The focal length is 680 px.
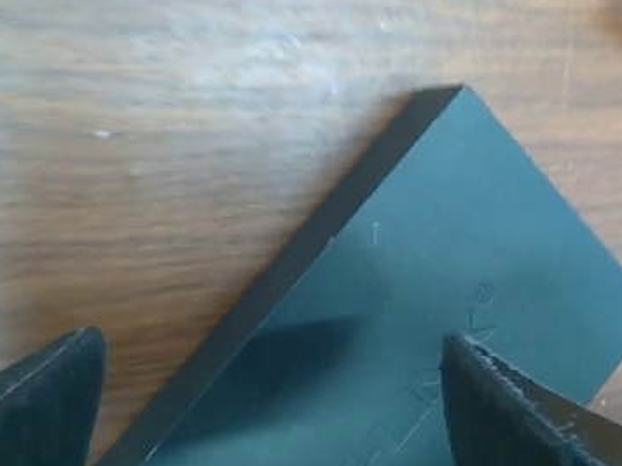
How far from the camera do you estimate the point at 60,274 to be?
174mm

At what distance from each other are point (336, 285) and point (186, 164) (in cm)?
5.1

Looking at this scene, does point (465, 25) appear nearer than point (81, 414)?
No

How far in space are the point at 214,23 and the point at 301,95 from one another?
0.098 ft

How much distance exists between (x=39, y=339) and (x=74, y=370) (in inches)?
2.03

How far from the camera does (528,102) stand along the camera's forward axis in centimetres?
21.1

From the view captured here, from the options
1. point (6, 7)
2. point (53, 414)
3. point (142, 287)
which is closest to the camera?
point (53, 414)

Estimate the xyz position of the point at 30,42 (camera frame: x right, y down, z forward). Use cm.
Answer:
(-6.8, -4.6, 16.4)

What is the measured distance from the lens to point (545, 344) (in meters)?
0.196

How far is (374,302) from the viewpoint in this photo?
0.176m

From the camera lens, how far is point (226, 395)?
0.167 m

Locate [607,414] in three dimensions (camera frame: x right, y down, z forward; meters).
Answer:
(0.105, 0.065, 0.241)

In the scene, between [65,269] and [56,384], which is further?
[65,269]

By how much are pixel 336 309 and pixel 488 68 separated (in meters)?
0.089

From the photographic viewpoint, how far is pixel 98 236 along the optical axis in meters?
0.176

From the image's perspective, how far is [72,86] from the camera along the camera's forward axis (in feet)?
0.552

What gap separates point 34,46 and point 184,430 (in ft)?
0.328

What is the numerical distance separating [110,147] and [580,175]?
147 millimetres

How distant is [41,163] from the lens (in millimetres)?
168

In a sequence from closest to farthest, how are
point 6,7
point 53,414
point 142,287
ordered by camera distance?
1. point 53,414
2. point 6,7
3. point 142,287

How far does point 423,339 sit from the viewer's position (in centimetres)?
18.3

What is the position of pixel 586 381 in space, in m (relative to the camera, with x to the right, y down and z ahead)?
(0.082, 0.044, 0.203)
